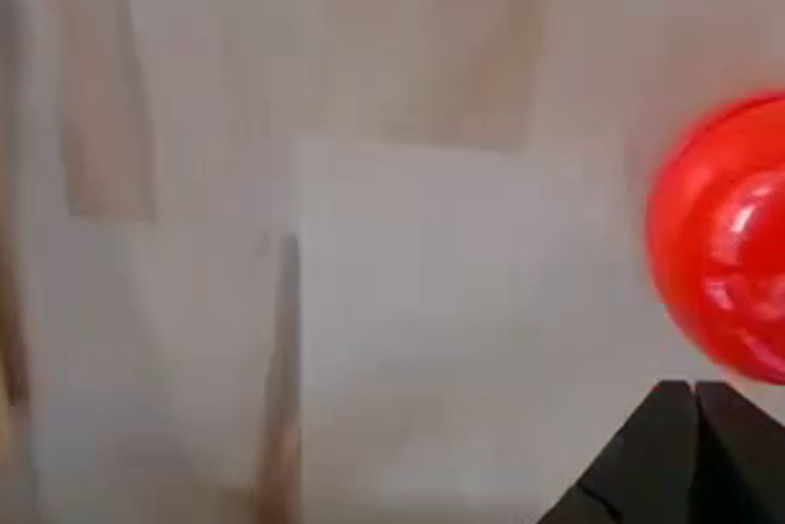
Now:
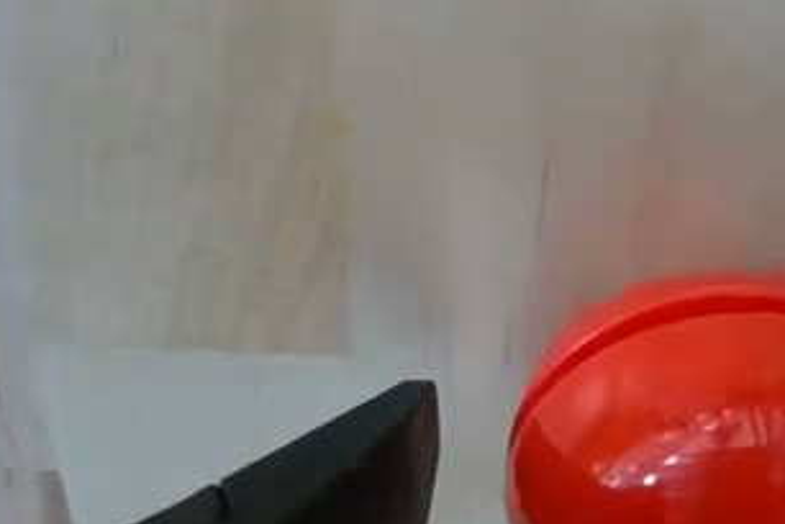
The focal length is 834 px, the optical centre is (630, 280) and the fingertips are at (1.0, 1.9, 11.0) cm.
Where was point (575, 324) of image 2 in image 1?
[685, 132]
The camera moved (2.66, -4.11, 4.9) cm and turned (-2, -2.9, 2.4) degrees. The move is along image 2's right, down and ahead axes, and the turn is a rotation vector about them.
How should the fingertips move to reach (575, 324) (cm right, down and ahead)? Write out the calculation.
Same point in image 1: (685, 132)
Lens distortion: small
Without the rotation = (685, 132) rotated by (2, 2.9, -2.4) degrees = (721, 98)
Disparity in y = 98 − 324 = -226 px
Pixels from centre = 98 − 280 = -182 px
Depth = (focal length × move down − pixels from centre × move ahead) ÷ disparity = (834 × (-4.11) − (-182) × 4.9) ÷ (-226) = (-3427.74 − (-891.8)) ÷ (-226) = -2535.94 ÷ (-226) = 11.2 cm
Right of the camera = (x − centre x) × depth ÷ focal length = (575 − 630) × 11.2 ÷ 834 = -0.7 cm
Down from the camera = (y − centre y) × depth ÷ focal length = (324 − 280) × 11.2 ÷ 834 = 0.6 cm
Offset = (right, down, depth) − fingertips = (-0.7, 0.6, 11.2) − (1.0, 1.9, 11.0) = (-1.7, -1.3, 0.2) cm
Would closing now pinch that exact spot? maybe
